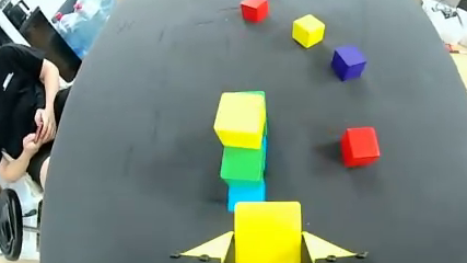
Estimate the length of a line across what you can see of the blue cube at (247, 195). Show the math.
True span ≈ 3.2 cm
Endpoints: (228, 197), (265, 195)
Span in pixels = √((265 - 228)² + (197 - 195)²) = 37 px
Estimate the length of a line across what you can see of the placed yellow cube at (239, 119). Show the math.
True span ≈ 3.4 cm
Endpoints: (215, 117), (263, 122)
Span in pixels = √((263 - 215)² + (122 - 117)²) = 48 px
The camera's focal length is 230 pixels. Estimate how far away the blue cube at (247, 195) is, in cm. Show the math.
Distance from the camera = focal length · true span / span in pixels = 230 · 3.2 / 37 = 19.9 cm
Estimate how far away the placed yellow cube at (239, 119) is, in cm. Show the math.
Distance from the camera = focal length · true span / span in pixels = 230 · 3.4 / 48 = 16.3 cm
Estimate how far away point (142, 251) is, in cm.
20.7
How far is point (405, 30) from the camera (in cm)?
31.2
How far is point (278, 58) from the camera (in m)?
0.287
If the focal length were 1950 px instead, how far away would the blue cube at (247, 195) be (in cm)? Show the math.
Distance from the camera = focal length · true span / span in pixels = 1950 · 3.2 / 37 = 168.6 cm
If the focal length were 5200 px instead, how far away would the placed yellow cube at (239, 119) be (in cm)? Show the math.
Distance from the camera = focal length · true span / span in pixels = 5200 · 3.4 / 48 = 368.3 cm
